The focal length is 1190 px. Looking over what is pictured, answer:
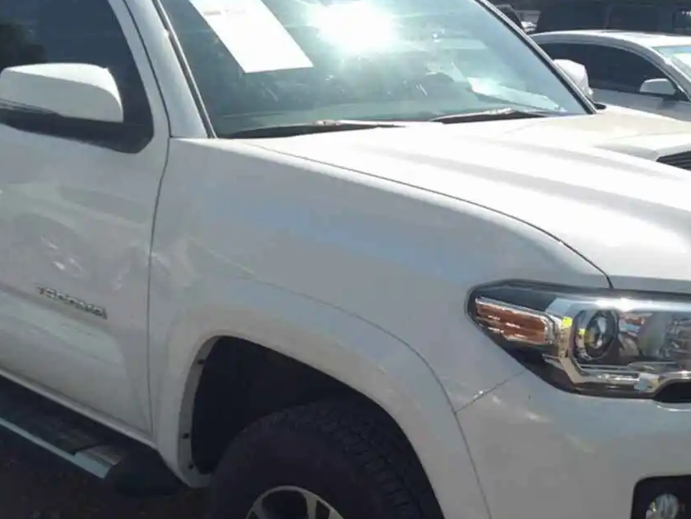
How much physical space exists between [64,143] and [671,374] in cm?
196

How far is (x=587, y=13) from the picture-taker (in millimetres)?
13651

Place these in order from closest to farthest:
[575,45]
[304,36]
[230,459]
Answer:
1. [230,459]
2. [304,36]
3. [575,45]

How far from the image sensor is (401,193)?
2670 mm

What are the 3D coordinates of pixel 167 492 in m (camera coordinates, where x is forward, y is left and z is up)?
(3.37, 0.51, -0.66)

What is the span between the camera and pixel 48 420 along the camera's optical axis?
373 centimetres

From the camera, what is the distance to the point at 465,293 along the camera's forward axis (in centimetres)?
242

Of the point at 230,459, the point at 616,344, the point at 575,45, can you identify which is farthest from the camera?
the point at 575,45

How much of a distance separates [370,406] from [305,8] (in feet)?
4.77

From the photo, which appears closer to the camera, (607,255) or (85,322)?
(607,255)

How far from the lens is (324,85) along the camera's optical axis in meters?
3.44

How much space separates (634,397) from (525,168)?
0.76m

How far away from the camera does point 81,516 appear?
14.2 ft

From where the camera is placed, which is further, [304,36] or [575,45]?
[575,45]

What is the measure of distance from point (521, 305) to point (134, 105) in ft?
4.65

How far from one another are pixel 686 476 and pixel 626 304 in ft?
1.18

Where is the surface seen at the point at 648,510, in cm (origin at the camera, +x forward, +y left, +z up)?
(228, -60, -49)

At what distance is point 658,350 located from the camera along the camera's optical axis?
231cm

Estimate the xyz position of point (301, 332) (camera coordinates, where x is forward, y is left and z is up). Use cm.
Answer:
(269, 10, -17)

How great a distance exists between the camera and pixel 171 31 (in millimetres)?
3347

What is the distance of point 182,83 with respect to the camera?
3240 mm

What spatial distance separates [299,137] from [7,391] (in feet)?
4.96

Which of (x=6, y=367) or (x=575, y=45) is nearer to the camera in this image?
(x=6, y=367)
